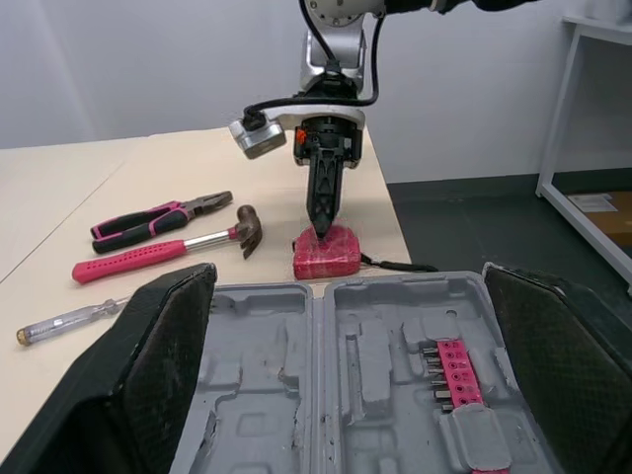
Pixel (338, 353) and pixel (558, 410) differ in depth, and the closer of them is pixel (558, 410).
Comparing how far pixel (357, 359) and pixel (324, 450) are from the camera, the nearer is pixel (324, 450).
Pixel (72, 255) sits 0.40 metres from the camera.
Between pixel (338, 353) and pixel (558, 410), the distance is 0.17 metres.
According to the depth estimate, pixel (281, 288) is 0.29 metres from the camera.
